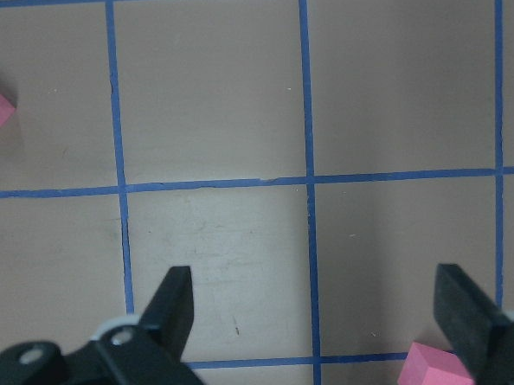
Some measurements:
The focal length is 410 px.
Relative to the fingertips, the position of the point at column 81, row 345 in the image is lower.
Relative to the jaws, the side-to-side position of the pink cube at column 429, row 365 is 0.152 metres to the right.
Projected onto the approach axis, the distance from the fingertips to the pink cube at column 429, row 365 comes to 0.271 metres.
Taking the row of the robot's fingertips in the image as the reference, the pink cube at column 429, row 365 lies below it.
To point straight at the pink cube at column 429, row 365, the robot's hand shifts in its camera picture down.
